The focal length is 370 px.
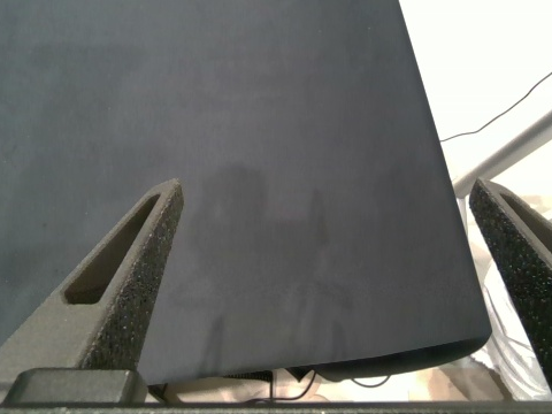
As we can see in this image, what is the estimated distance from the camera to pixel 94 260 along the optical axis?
0.292 feet

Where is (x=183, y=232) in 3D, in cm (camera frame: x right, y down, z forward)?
(-8.5, 2.4, 34.7)

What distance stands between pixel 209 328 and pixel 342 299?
4.70 inches

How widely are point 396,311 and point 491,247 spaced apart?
0.249 m

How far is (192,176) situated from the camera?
1.202ft

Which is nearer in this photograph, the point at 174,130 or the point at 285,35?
the point at 174,130

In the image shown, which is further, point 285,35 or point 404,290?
point 285,35

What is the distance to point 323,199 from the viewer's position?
1.215 ft

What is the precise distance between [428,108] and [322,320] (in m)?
0.267

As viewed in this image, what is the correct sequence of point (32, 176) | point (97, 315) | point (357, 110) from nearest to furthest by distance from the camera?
point (97, 315)
point (32, 176)
point (357, 110)

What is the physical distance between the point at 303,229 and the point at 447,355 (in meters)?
0.183

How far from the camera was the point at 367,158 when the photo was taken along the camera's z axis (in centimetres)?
39.0

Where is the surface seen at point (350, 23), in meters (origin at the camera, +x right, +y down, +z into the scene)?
(0.091, -0.224, 0.452)

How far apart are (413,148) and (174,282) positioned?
0.279m

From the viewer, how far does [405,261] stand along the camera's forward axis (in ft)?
1.166

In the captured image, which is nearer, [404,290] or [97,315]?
[97,315]

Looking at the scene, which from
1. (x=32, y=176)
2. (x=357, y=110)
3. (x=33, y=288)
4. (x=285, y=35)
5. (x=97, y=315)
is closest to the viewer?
(x=97, y=315)

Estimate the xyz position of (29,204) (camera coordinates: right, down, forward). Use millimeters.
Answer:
(-221, -2, 343)

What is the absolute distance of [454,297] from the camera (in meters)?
0.348

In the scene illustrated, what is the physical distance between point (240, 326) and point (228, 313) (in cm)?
1.5

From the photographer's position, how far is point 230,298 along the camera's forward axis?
33.0cm

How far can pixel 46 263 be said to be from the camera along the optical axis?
0.326 meters

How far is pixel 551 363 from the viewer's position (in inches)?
3.24
